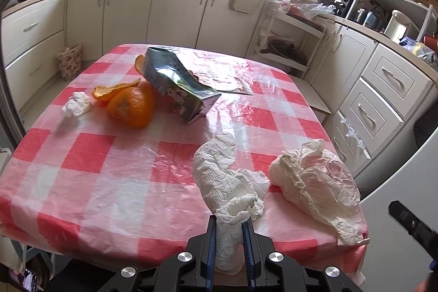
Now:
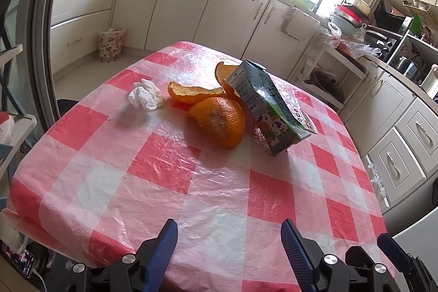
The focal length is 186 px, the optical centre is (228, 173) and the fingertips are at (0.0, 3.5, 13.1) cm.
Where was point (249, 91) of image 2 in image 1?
[153, 74]
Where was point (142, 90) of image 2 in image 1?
[71, 102]
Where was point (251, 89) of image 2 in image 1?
[154, 71]
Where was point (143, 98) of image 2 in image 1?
[70, 108]
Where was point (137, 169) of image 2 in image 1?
[67, 163]
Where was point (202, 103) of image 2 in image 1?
[115, 97]
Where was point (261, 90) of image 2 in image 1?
[164, 69]
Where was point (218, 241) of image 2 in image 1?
[120, 205]
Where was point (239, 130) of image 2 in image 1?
[143, 110]
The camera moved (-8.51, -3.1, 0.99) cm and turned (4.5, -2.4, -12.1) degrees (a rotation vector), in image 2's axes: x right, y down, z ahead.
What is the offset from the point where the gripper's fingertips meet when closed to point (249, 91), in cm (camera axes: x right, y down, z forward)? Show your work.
In image 1: (153, 74)
Lens distortion: too large to triangulate
Estimated depth ≈ 20.7 cm
Right of the camera ≈ 2.6 cm
Down from the camera ≈ -9.9 cm
From the fingertips = (right, down, depth) - fingertips = (2.6, -9.9, 20.7) - (0.0, 3.5, 13.1) = (2.6, -13.4, 7.6) cm
Would the fingertips close on that exact spot? no
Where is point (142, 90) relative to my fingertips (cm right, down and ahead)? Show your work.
In image 1: (71, 102)
Lens distortion: too large to triangulate
Estimated depth ≈ 17.6 cm
Right of the camera ≈ -9.5 cm
Down from the camera ≈ -9.3 cm
From the fingertips = (right, down, depth) - fingertips = (-9.5, -9.3, 17.6) - (0.0, 3.5, 13.1) = (-9.5, -12.8, 4.5) cm
Would the fingertips close on that exact spot? no
